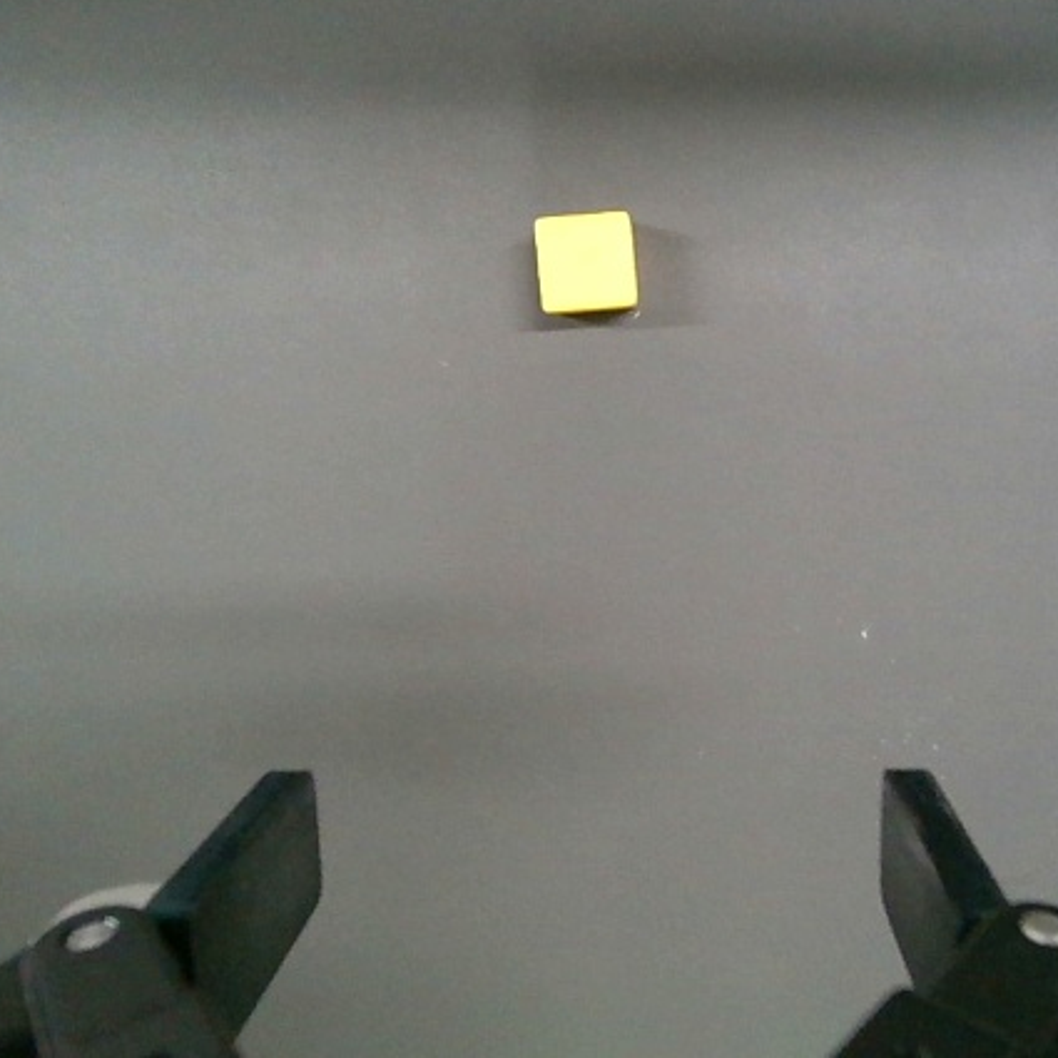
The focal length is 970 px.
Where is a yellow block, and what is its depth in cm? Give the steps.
Position in the image: (583, 250)
Edges: (537, 267), (634, 259)
Apparent span = √((634 - 537)² + (267 - 259)²) = 97 px
Actual span ≈ 5.1 cm
Depth = focal length × actual span / apparent span = 970 × 5.1 / 97 = 51.0 cm
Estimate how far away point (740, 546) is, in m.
0.578
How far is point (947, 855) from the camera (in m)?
0.121
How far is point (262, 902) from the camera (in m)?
0.130
